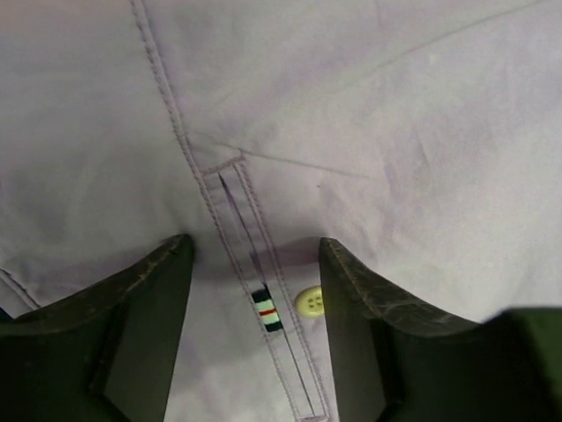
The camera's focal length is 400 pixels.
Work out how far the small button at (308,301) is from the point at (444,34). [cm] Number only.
10.7

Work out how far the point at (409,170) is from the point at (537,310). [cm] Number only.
11.9

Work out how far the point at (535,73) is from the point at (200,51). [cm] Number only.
11.7

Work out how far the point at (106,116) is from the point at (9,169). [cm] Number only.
3.2

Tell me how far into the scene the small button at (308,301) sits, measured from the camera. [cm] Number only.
16.2

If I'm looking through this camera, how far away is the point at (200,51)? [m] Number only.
0.112

